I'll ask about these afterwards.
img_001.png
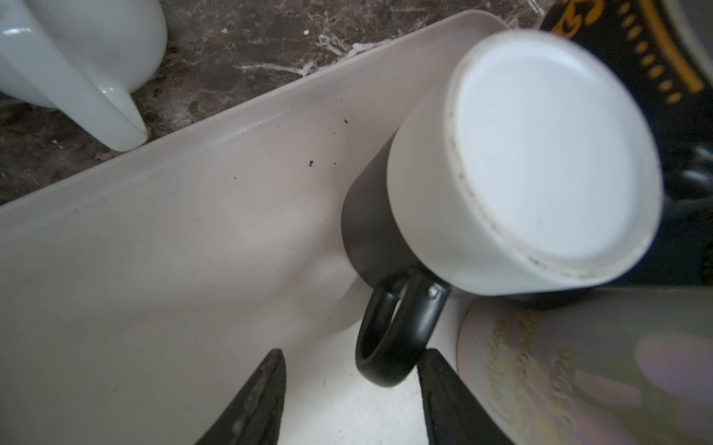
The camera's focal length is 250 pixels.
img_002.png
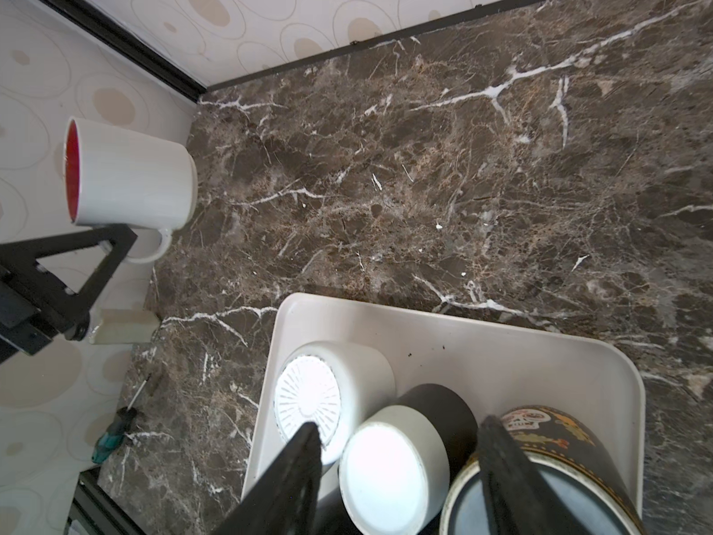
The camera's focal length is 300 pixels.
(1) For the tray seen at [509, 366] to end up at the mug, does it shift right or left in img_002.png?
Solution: left
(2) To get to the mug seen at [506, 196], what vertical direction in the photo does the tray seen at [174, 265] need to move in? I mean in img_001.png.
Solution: up
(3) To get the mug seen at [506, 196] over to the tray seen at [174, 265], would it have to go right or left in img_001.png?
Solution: left
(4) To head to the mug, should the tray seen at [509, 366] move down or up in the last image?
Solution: up
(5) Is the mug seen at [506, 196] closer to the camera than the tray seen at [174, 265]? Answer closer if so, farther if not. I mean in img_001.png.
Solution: closer
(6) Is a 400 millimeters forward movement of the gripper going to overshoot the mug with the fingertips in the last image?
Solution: yes
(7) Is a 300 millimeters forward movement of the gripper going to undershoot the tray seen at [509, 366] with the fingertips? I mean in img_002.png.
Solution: no
